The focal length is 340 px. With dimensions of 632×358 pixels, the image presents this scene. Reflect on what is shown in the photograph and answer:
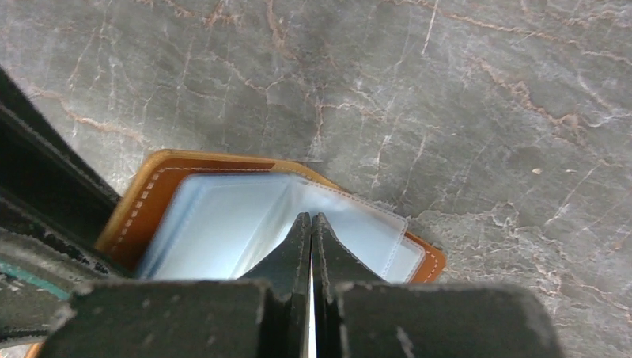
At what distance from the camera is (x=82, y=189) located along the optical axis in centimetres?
8.5

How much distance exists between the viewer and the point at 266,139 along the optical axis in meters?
0.156

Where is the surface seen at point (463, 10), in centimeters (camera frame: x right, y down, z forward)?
(5.9, -6.7, 13.6)

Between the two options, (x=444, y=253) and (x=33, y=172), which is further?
(x=444, y=253)

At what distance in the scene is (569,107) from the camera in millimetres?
135

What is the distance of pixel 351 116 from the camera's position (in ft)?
0.487

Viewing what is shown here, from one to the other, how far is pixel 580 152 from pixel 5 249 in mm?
182

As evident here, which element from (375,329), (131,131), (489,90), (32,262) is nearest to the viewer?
(375,329)

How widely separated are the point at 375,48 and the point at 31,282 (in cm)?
13.5

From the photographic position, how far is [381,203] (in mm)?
152

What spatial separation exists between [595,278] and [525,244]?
0.031m

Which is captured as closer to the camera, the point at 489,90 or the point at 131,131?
the point at 489,90

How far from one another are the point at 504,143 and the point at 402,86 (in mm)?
48

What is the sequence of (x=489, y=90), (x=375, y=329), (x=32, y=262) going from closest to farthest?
(x=375, y=329), (x=32, y=262), (x=489, y=90)

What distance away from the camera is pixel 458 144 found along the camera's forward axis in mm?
144

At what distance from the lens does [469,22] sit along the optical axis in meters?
0.137

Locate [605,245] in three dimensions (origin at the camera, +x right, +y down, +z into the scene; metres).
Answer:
(0.120, 0.027, 0.140)

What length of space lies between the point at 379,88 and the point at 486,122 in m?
0.046

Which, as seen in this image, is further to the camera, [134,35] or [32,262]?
[134,35]

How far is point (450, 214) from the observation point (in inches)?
5.82

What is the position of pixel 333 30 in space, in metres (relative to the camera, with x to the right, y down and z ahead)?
(0.007, -0.063, 0.145)

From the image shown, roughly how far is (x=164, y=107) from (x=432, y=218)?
0.133m

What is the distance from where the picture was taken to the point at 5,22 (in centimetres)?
16.7
